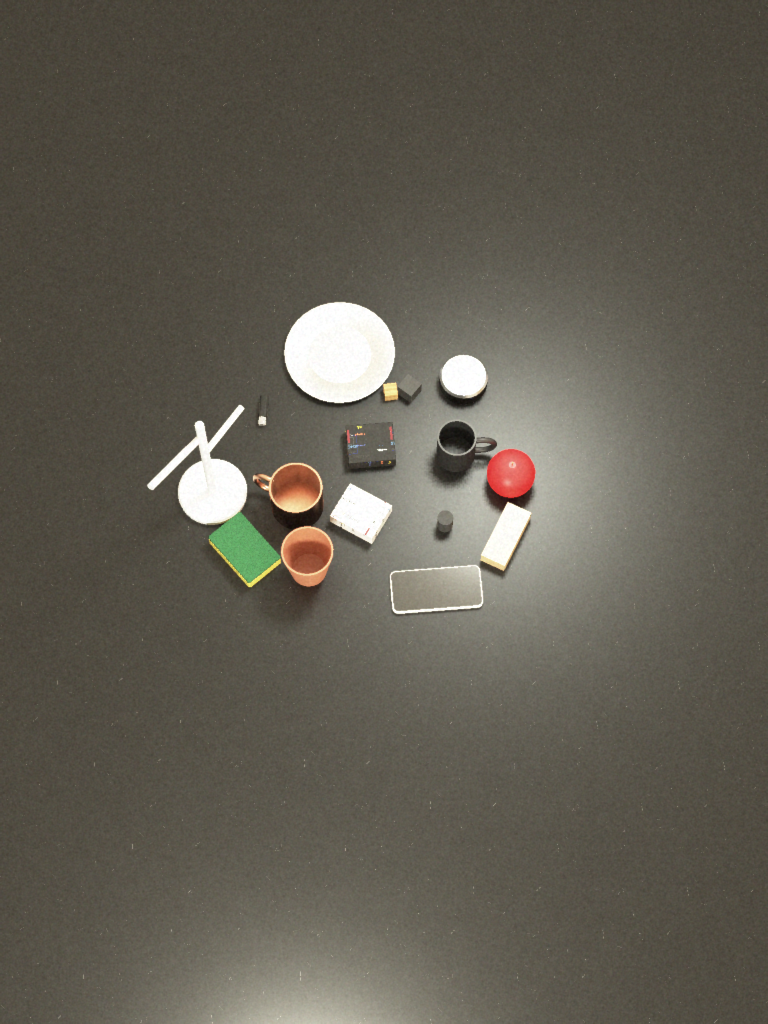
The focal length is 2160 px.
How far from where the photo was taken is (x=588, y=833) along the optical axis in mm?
3537

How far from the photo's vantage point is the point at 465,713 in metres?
3.608

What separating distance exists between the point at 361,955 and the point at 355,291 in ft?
3.882

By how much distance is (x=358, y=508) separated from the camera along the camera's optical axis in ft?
12.158

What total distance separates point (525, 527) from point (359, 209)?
683 mm

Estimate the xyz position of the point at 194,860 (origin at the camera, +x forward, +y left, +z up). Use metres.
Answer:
(3.520, 0.309, -0.567)

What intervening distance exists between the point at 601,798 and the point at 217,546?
773mm

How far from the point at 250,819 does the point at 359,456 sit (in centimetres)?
65.6

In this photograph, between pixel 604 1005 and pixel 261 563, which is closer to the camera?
pixel 604 1005

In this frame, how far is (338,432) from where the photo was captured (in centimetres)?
378.7

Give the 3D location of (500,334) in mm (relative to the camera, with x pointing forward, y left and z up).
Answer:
(3855, -208, 316)

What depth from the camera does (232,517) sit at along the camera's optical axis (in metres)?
3.701

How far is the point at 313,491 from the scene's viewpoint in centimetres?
374.4

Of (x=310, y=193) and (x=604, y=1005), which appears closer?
(x=604, y=1005)

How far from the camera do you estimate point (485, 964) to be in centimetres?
346.2

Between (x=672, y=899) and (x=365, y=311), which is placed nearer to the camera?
(x=672, y=899)

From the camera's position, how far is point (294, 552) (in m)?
3.676
